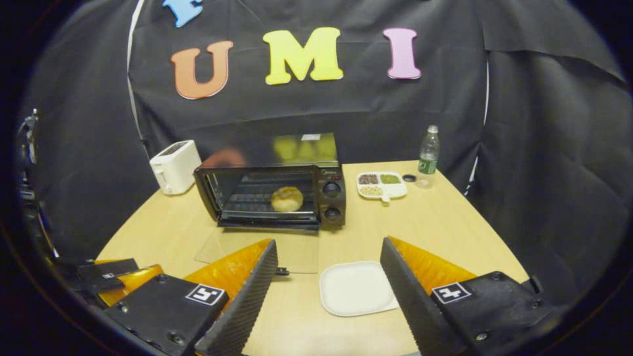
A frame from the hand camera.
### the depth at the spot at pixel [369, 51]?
I'd estimate 78.2 centimeters.

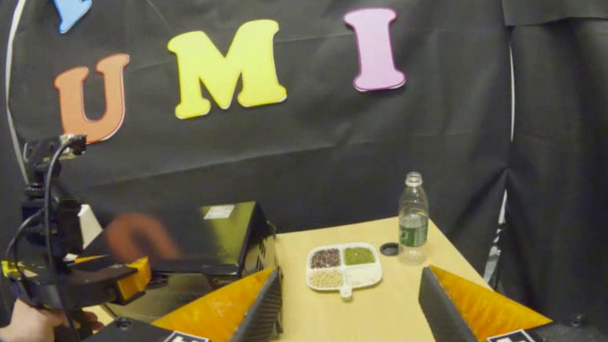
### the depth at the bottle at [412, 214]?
I'd estimate 51.9 centimeters.

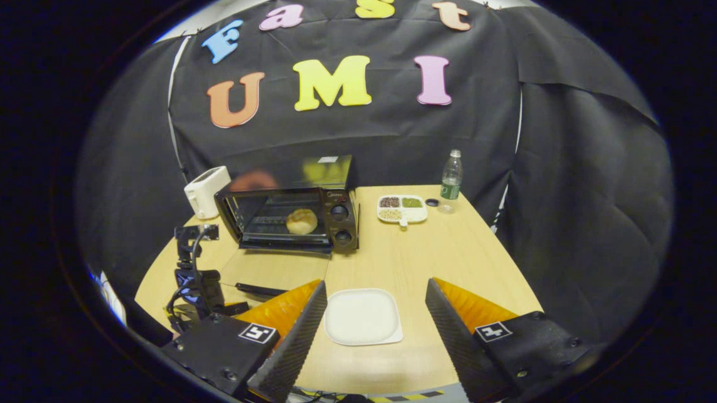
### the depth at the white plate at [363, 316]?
I'd estimate 31.6 centimeters.

